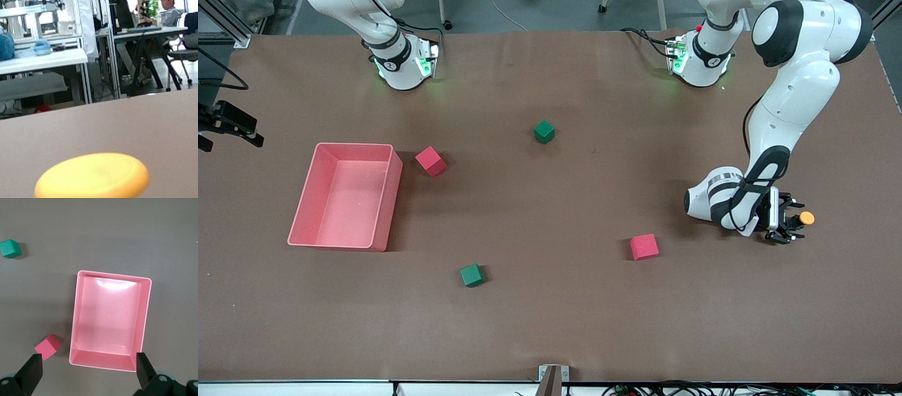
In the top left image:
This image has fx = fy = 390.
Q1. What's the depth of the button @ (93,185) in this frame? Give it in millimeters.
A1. 115 mm

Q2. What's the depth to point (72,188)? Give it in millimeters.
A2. 115 mm

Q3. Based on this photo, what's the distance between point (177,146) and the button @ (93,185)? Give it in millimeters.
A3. 257 mm

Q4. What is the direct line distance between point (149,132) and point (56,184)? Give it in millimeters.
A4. 305 mm

